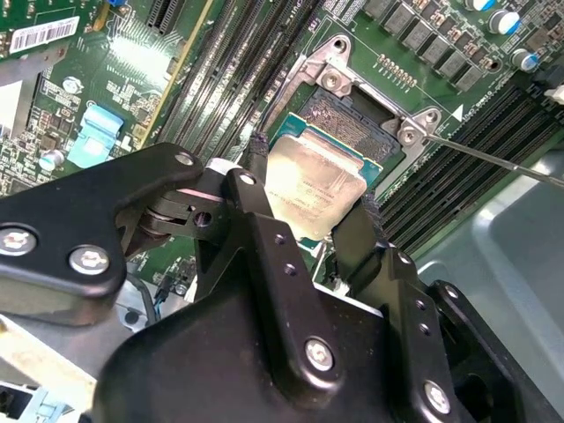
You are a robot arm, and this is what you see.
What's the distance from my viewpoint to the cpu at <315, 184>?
0.144 metres
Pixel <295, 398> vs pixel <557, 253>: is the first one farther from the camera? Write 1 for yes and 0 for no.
0
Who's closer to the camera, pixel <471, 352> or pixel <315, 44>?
pixel <471, 352>
